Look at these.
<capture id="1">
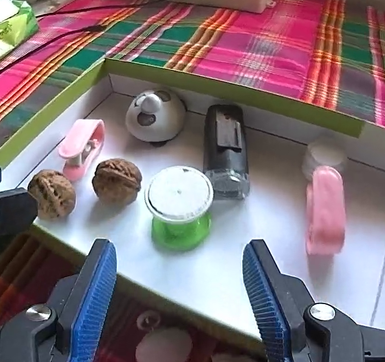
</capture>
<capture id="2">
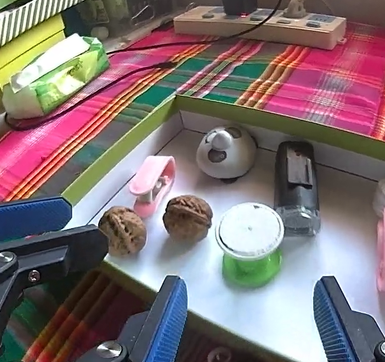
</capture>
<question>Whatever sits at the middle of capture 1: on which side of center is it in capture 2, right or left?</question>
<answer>Right</answer>
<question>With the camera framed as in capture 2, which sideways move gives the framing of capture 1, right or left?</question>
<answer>Right</answer>
